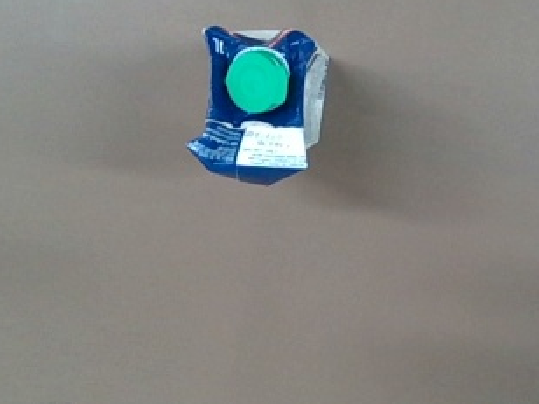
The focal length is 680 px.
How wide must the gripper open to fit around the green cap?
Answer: Something like 3.1 cm.
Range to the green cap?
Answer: I'd estimate 34.0 cm.
